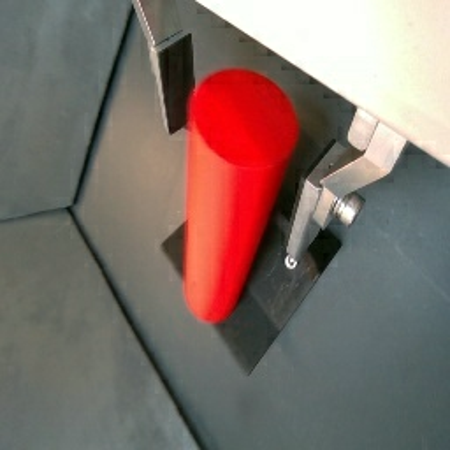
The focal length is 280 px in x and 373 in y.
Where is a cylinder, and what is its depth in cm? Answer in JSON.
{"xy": [245, 132], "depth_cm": 11.9}
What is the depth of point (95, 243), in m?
0.383
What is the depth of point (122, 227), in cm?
35.0
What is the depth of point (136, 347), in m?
0.337
